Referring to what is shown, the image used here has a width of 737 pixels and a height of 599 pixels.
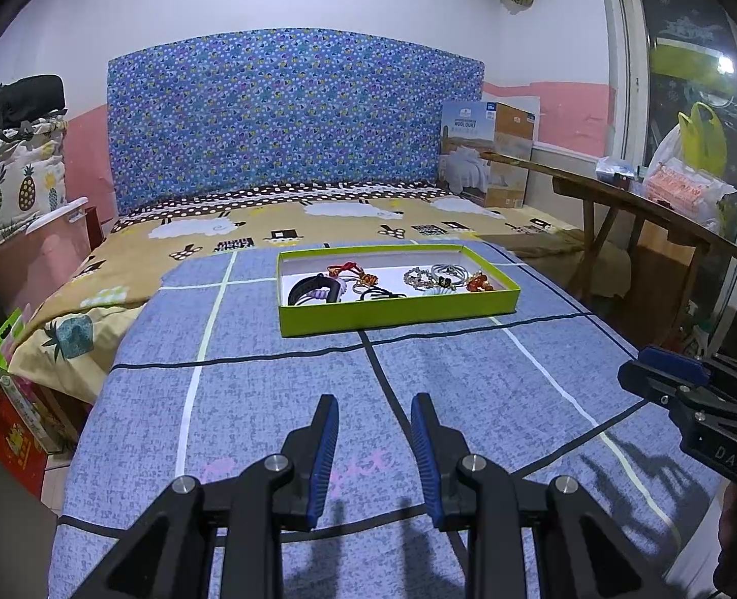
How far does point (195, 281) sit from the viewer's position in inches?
15.37

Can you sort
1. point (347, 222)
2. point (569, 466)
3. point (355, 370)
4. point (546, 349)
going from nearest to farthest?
point (569, 466), point (355, 370), point (546, 349), point (347, 222)

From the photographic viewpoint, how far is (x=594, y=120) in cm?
97.5

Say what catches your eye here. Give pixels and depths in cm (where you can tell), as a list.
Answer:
- purple ring (321, 293)
- bed (276, 379): 23.9 cm
- green tray (398, 319): 31.5 cm
- pale coiled bracelet (446, 273)

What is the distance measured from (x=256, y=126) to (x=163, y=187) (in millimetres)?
508

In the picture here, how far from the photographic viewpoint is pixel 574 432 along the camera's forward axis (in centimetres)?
19.0

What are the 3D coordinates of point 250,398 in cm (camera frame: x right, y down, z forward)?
(-9.0, 7.4, 21.8)

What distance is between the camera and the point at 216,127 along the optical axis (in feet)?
3.704

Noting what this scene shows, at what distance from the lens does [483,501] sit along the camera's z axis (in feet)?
0.192

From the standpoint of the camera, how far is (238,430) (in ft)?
0.623

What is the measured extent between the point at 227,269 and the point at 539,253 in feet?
2.544

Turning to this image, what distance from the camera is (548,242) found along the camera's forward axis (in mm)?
865

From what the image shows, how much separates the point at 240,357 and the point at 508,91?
193.7cm

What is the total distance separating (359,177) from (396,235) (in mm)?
810

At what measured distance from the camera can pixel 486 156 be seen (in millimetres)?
692

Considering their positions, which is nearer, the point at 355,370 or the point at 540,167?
the point at 355,370

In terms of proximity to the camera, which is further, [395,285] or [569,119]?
[569,119]

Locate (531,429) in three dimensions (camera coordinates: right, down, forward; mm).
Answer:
(123, 96, 198)
